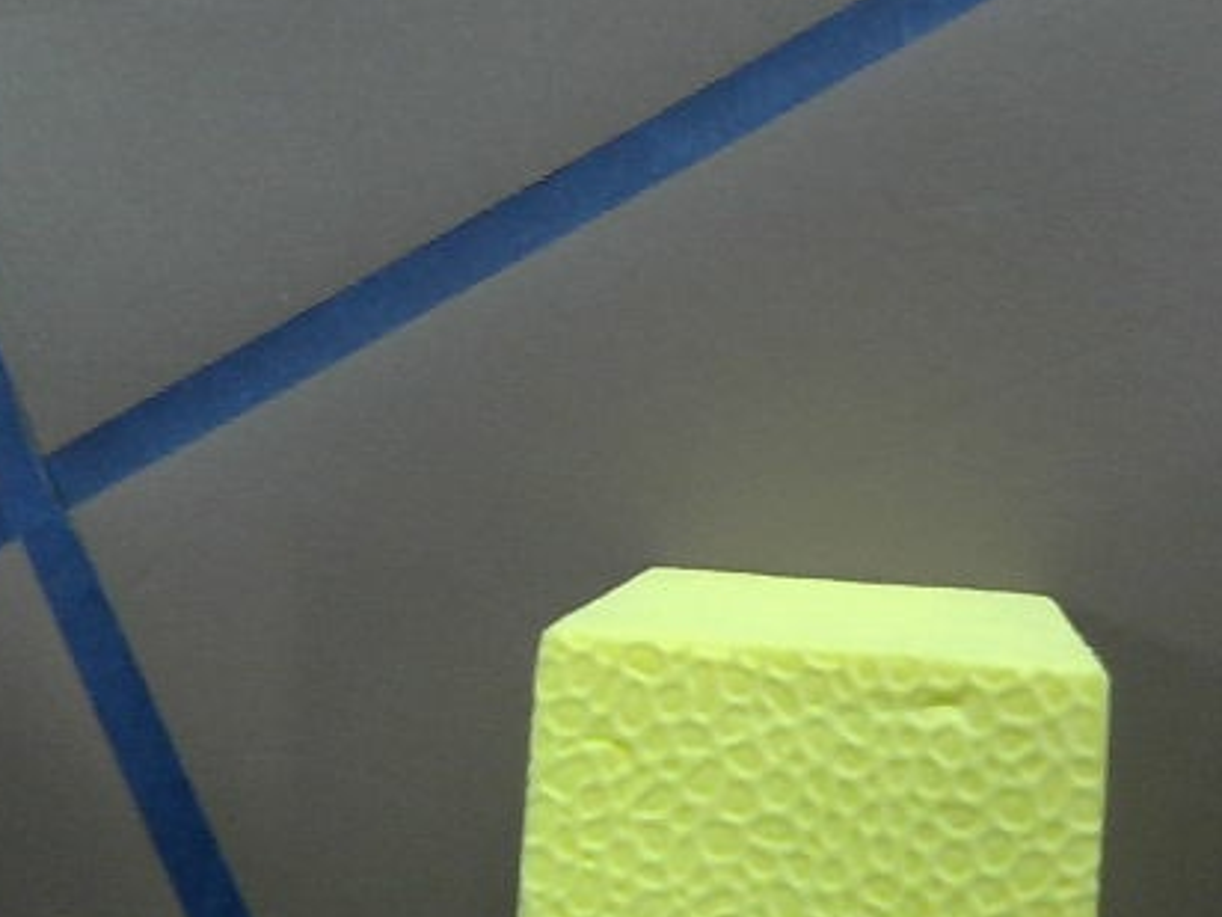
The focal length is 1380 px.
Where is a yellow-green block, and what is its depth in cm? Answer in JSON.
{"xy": [817, 805], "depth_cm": 14.5}
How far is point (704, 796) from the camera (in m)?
0.146
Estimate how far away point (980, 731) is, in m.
0.143
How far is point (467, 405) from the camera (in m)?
0.216
